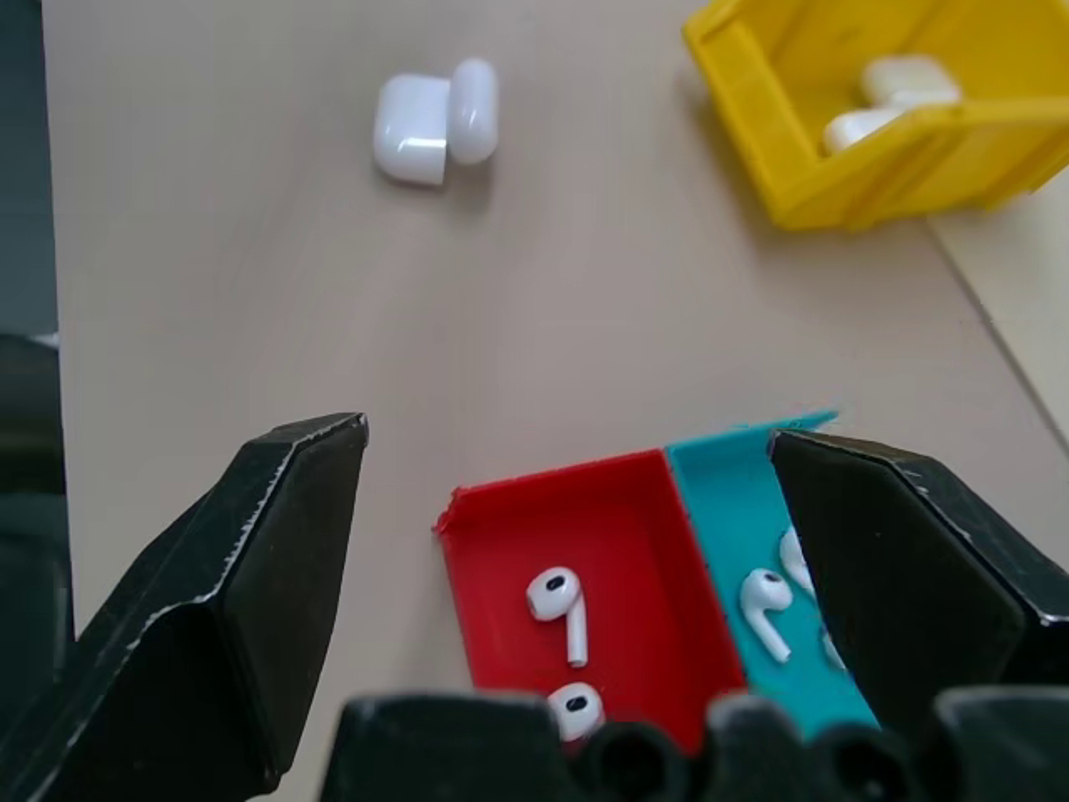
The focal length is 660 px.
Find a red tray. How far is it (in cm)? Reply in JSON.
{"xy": [607, 518], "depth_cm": 22.5}
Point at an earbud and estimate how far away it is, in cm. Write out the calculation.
Pixel: (762, 593)
Opposite edges: (763, 644), (768, 571)
Apparent span = √((768 - 763)² + (644 - 571)²) = 73 px
Actual span ≈ 2.4 cm
Depth = focal length · actual span / apparent span = 660 · 2.4 / 73 = 21.7 cm
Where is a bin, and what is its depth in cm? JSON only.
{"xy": [785, 45], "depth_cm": 32.9}
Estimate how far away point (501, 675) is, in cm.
19.8
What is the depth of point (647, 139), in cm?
31.4
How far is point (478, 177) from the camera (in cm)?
28.5
